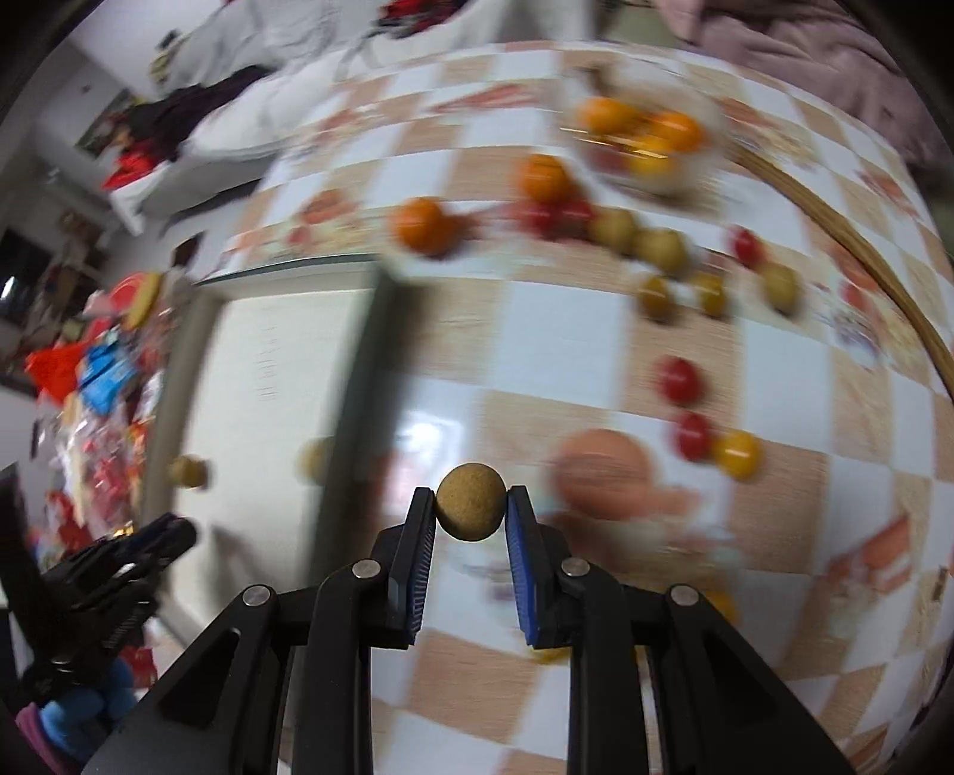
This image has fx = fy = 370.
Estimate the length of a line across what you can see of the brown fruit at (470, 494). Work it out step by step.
Real span: about 2.6 cm
Edge pixels: (470, 462), (470, 542)
Apparent span = 542 - 462 = 80 px
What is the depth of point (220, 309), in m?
0.270
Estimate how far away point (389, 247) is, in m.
0.229
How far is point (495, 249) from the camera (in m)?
0.204
